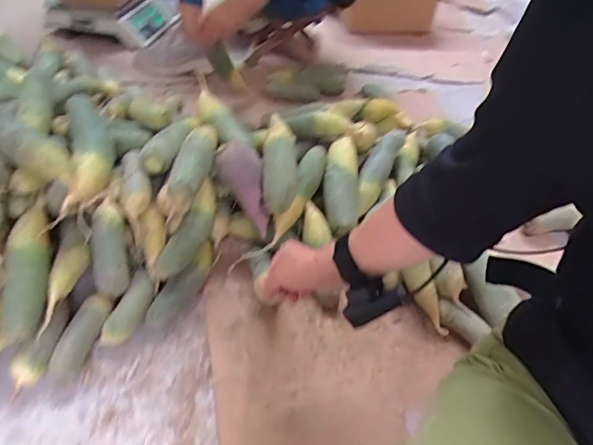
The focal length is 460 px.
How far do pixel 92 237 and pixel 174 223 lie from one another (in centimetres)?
13.8

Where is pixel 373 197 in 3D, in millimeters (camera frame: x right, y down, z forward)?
(149, -48, 884)

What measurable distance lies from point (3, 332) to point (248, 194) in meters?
0.435

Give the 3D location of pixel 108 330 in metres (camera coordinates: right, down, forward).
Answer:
(-0.293, 0.168, 0.711)

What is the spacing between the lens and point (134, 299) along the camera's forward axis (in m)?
0.743

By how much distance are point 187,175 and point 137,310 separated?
0.236 m

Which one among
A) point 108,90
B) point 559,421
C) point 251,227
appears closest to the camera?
point 559,421

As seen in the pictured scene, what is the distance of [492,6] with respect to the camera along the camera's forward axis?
6.144ft

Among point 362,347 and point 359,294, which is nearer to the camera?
point 359,294

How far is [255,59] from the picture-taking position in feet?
4.396

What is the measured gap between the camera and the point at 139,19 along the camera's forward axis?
127.2 centimetres

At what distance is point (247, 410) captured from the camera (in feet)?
2.176

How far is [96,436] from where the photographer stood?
2.067 feet

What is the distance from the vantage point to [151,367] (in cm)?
70.5

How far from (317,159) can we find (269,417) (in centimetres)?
46.9

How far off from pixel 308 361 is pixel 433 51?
1.225 meters

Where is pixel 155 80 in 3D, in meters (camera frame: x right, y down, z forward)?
(-0.397, -0.399, 1.286)

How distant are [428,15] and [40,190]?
1442mm

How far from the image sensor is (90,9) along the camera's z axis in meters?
1.173

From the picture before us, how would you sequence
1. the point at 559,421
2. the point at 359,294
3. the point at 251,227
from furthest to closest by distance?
the point at 251,227
the point at 359,294
the point at 559,421

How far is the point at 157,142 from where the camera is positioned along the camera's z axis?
2.604ft

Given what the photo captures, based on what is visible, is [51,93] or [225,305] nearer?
[225,305]
